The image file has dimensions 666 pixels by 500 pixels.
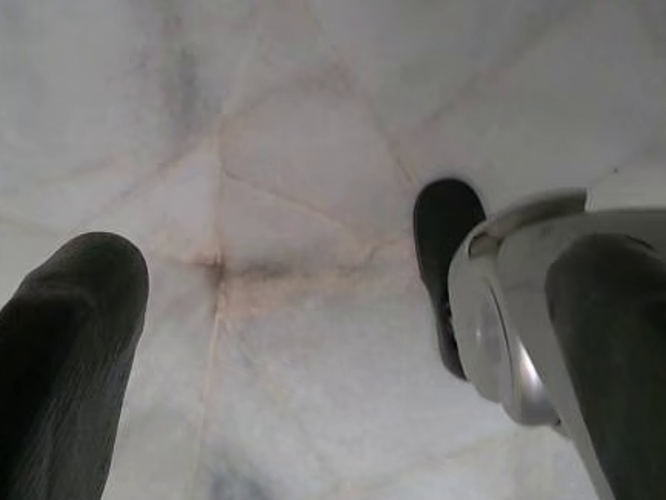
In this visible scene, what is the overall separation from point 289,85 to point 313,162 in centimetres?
7.9

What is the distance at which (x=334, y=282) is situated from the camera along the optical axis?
615 millimetres

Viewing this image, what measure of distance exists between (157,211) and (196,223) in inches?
1.69

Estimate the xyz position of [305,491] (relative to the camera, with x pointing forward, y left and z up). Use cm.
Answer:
(63.5, 2.9, -24.7)

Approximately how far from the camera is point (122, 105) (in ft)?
2.047

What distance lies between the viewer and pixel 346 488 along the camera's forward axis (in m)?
0.631

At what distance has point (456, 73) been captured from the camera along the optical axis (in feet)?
1.938

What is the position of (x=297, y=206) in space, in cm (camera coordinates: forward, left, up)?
(61.3, 3.6, 4.3)

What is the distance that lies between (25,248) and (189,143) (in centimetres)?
21.5

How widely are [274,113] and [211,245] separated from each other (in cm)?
14.7

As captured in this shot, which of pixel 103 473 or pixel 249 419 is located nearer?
pixel 103 473

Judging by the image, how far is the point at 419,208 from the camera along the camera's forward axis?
598 mm

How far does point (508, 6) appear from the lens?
23.19 inches

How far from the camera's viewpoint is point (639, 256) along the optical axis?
9.2 cm

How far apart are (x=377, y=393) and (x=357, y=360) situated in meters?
0.038

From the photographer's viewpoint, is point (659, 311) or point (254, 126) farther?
point (254, 126)

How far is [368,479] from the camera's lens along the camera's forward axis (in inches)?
24.74

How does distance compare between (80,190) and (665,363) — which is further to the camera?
(80,190)

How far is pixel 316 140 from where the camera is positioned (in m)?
0.606

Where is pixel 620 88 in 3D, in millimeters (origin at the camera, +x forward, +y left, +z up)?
(581, -268, 151)

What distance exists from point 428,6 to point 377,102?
0.343ft
